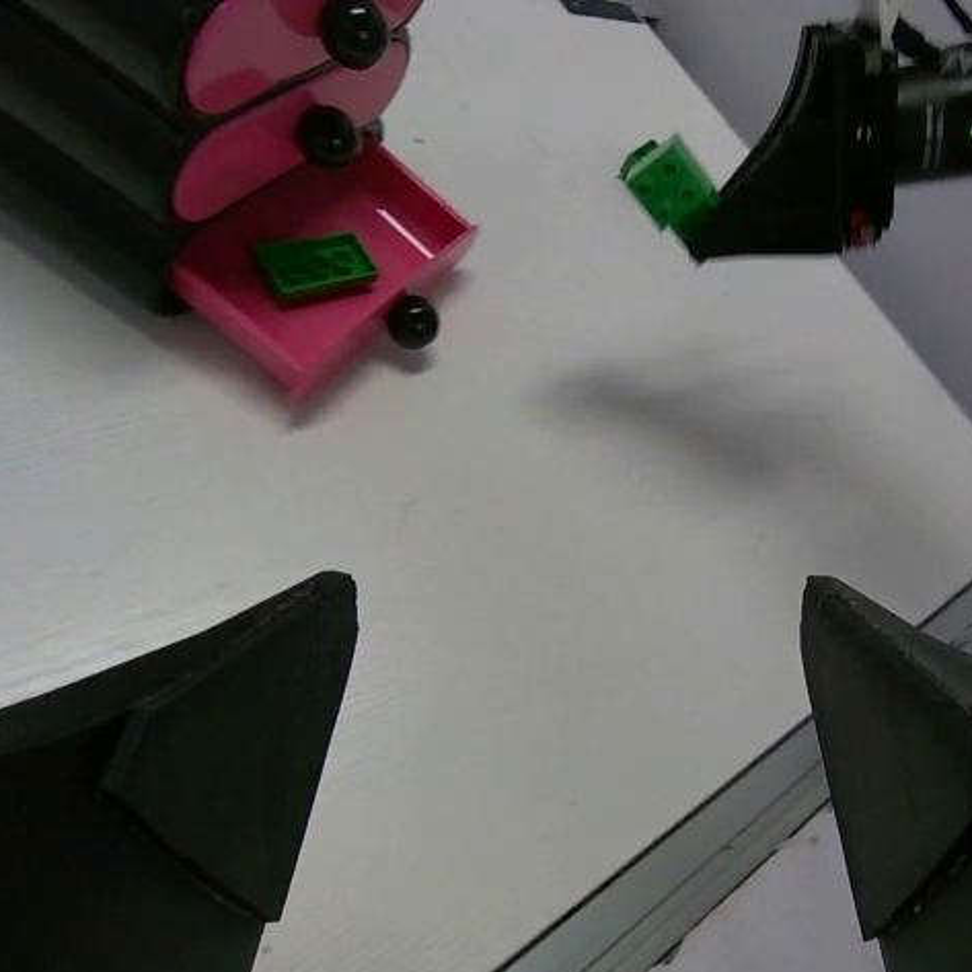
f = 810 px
the metal rail lateral offset from jaws (centimetres) = right by 9.8
the green lego side relative to gripper (left/right) = right
axial distance tip to the metal rail (centimetres) = 7.7
the green lego forward offset from the jaw tips along the approach axis (centimetres) = 30.8
